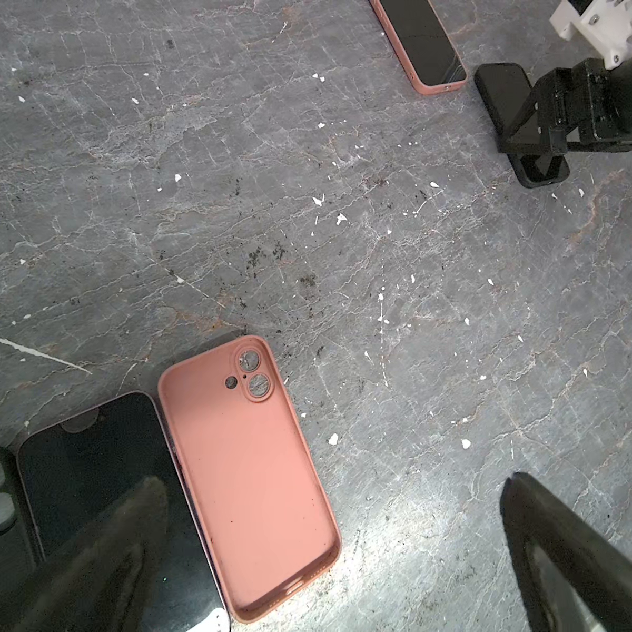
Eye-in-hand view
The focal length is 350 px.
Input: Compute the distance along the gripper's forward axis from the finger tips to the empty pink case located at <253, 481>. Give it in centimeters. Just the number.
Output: 9.4
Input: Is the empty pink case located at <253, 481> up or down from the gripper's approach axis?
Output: down
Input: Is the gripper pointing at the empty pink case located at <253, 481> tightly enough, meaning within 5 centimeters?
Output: No.
